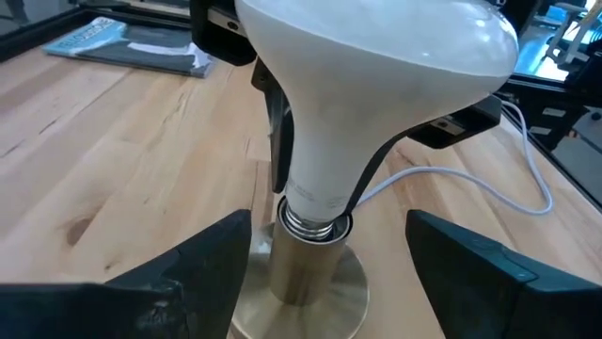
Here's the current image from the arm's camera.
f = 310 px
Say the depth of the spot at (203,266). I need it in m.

0.070 metres.

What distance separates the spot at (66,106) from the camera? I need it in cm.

Around 32.9 centimetres.

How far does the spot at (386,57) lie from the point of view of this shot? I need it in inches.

About 3.0 inches.

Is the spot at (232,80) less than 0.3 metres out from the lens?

nope

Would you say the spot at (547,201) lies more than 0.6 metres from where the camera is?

nope

